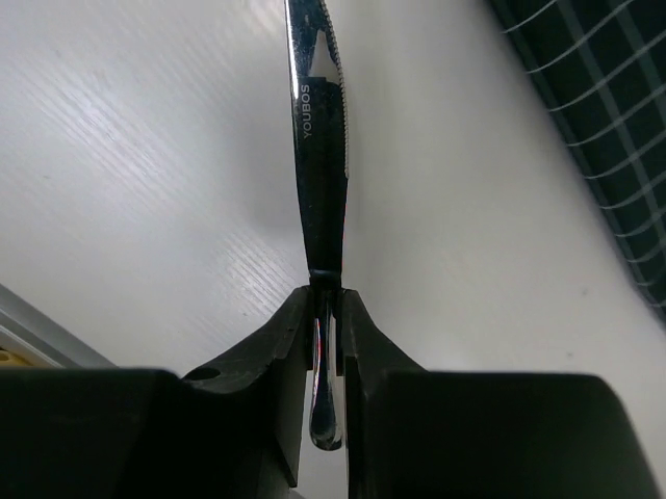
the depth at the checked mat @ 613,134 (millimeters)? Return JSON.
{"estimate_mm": 151}

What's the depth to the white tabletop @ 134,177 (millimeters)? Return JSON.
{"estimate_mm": 155}

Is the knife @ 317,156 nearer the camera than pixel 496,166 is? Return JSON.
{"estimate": true}

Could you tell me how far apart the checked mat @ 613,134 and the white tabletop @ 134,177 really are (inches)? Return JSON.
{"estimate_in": 7.1}

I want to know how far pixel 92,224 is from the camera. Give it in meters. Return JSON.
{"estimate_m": 0.160}

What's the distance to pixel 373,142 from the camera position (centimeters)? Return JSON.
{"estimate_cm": 15.9}

